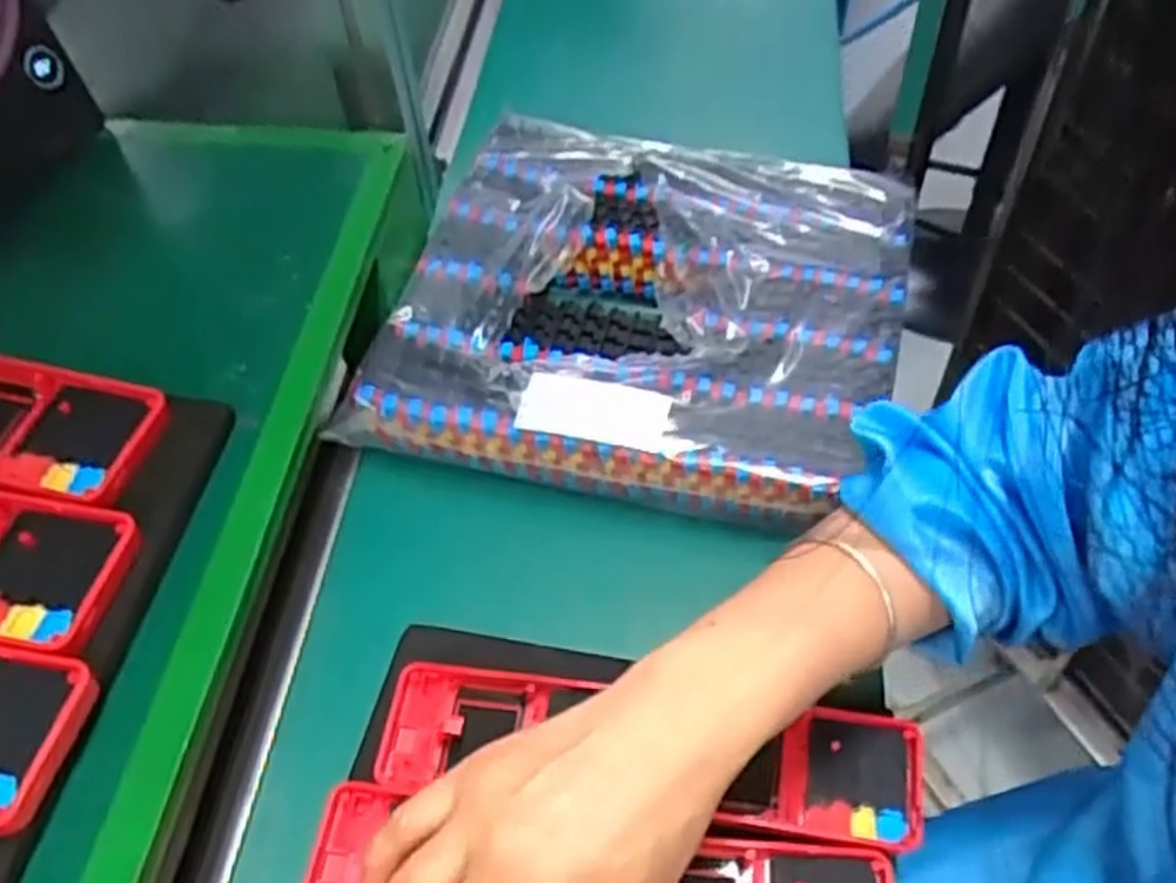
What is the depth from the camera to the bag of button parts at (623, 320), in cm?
57.7
